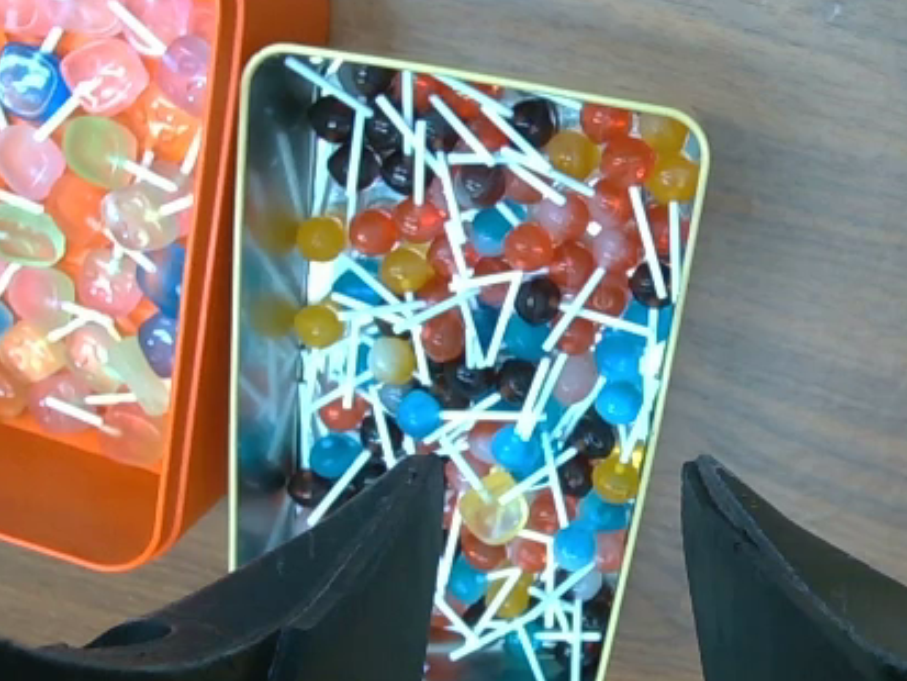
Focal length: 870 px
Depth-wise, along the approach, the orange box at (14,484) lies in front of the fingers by 6.5 centimetres.
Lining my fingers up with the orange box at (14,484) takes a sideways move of 17.6 centimetres left.
